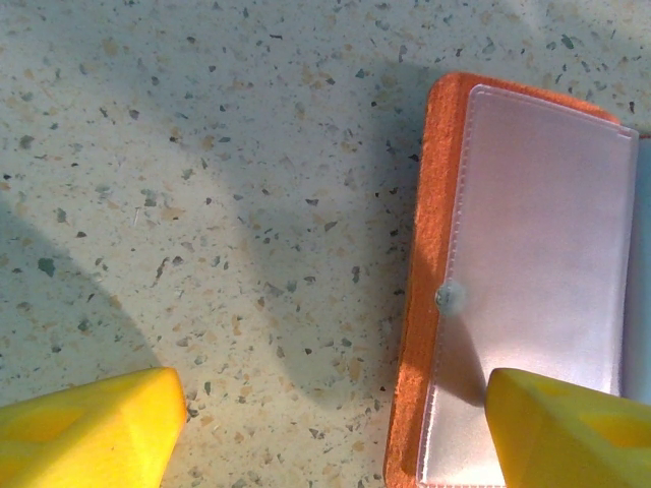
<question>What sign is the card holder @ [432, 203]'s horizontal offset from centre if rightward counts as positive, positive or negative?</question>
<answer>positive</answer>
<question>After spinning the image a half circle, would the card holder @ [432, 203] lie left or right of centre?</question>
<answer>left</answer>
